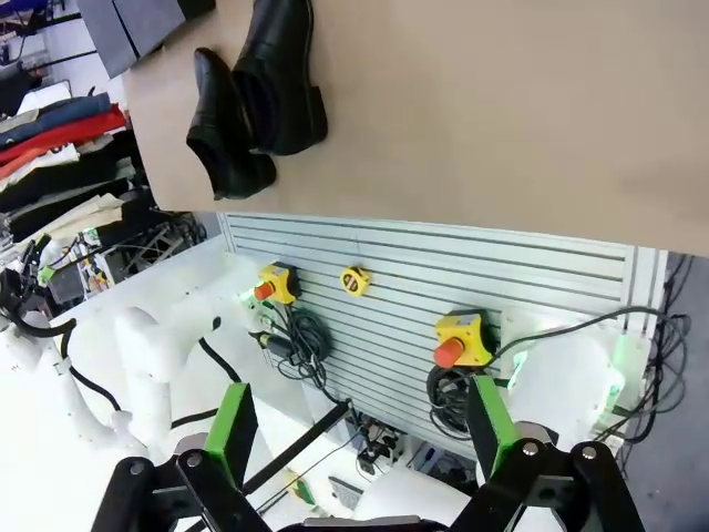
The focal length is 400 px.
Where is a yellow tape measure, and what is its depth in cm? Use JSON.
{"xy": [356, 282], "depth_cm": 79.7}
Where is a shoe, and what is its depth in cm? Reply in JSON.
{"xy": [219, 139], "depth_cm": 53.0}
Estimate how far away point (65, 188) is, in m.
1.420
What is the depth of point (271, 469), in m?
0.673
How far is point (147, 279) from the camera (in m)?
1.860
